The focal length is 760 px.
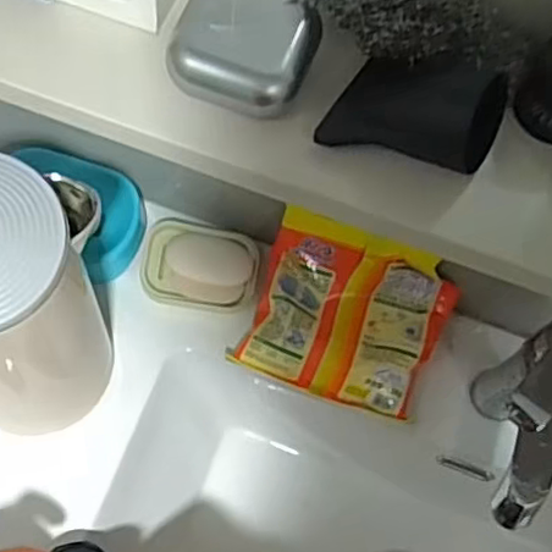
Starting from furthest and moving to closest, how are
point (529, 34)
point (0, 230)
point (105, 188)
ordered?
1. point (105, 188)
2. point (0, 230)
3. point (529, 34)

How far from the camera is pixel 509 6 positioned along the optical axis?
1.381 feet

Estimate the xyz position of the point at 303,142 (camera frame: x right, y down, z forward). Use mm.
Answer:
(13, -69, 422)

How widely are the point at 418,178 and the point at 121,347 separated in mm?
365

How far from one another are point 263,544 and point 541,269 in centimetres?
45.7

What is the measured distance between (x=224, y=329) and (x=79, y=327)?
14.7 cm

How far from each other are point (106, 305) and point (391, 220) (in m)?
0.365

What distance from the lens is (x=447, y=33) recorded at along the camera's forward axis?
39.6 centimetres

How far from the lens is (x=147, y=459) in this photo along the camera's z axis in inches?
26.60

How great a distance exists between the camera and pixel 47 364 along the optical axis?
1.919ft

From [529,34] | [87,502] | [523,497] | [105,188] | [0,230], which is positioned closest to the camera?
[529,34]

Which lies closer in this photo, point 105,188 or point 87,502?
point 87,502

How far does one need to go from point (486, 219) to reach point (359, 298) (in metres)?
0.278

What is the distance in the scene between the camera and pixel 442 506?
32.43 inches

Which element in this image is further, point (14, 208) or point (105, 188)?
point (105, 188)

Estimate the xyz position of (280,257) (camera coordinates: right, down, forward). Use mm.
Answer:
(2, -14, 697)

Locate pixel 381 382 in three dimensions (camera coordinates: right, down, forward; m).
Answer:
(0.090, 0.095, 0.660)

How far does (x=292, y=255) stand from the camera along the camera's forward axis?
2.302 feet

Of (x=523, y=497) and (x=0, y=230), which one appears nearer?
(x=0, y=230)

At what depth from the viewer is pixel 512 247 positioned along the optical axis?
401mm

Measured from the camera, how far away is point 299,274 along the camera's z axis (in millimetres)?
699

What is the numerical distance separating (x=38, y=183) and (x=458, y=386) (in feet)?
1.397

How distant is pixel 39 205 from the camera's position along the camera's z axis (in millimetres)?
472
